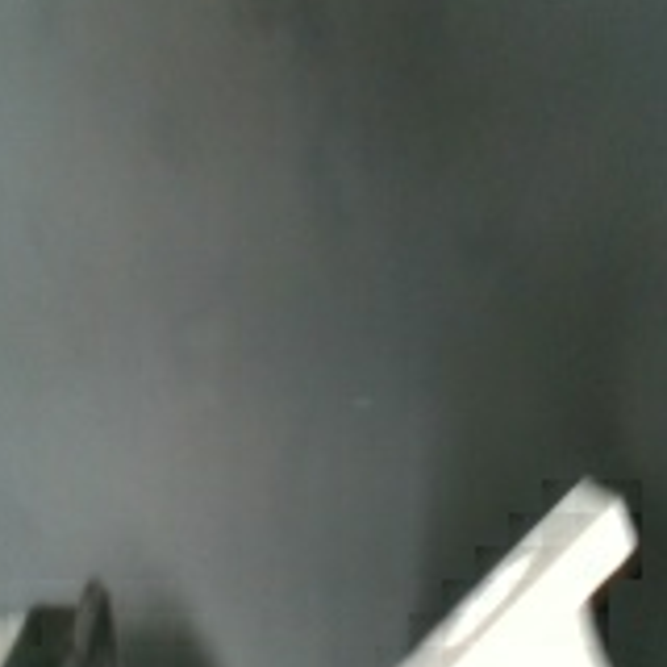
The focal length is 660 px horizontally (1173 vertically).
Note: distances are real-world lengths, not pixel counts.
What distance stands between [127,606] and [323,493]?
5.8 cm

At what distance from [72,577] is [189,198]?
0.068m

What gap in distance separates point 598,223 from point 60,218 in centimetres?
14.1

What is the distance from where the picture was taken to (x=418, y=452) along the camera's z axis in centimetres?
17.5

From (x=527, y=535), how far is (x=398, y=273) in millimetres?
52

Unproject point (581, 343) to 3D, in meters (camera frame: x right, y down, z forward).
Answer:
(0.064, 0.002, 0.167)

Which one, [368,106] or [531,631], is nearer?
[531,631]

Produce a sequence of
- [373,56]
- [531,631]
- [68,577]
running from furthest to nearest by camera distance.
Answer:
[68,577] > [373,56] > [531,631]

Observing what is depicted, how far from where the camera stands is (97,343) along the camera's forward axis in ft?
0.599

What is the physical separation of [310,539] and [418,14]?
83 millimetres

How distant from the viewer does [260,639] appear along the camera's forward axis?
184 mm

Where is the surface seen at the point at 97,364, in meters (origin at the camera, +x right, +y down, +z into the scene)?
(-0.063, 0.005, 0.183)

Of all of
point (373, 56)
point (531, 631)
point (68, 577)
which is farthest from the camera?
point (68, 577)

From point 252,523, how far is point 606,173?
10.7 cm

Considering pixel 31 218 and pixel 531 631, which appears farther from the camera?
pixel 31 218

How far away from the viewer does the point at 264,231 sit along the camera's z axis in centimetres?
17.5

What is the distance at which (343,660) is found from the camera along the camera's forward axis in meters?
0.182

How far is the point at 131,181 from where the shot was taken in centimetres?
17.8

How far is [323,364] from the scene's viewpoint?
0.576ft

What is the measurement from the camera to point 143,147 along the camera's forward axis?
0.176 metres

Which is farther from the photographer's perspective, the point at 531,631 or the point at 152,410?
the point at 152,410

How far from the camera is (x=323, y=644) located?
7.18 inches

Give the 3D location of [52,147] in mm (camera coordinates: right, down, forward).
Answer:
(-74, -28, 179)
